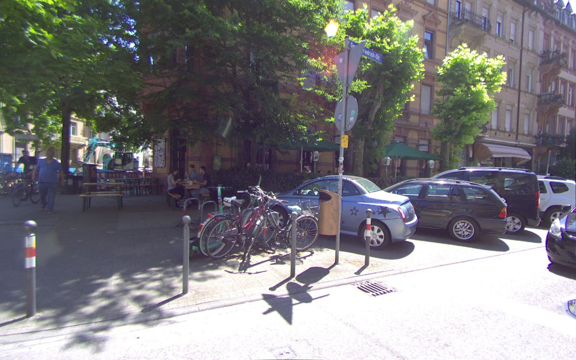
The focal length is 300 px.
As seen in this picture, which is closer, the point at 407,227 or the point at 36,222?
the point at 407,227

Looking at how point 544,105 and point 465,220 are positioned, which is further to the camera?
point 544,105

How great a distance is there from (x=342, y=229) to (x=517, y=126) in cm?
2941

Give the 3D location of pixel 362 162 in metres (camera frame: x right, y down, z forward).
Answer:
(3.47, -0.93, 14.15)

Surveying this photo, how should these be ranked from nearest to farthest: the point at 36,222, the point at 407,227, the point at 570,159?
the point at 407,227, the point at 36,222, the point at 570,159

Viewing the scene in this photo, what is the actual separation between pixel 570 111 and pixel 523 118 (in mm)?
10216

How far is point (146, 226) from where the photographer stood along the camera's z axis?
6.81 metres

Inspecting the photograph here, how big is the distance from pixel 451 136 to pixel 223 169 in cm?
1248

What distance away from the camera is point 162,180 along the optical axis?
15.1 meters

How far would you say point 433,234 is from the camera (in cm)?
775

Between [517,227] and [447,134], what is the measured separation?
870cm

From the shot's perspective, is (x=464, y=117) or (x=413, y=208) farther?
(x=464, y=117)

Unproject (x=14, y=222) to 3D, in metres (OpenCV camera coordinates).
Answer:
(-6.37, 0.89, 6.82)

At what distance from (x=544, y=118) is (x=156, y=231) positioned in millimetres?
36164

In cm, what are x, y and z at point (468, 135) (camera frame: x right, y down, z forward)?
(910, -229, 1508)

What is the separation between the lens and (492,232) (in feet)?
26.7

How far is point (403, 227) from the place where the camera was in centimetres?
603

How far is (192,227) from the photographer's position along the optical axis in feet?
22.5

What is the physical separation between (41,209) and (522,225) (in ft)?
46.1

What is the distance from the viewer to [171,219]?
7.62 meters

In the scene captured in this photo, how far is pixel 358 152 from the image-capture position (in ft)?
46.3

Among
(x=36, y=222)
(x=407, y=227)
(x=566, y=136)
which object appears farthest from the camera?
(x=566, y=136)

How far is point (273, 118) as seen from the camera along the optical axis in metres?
8.67
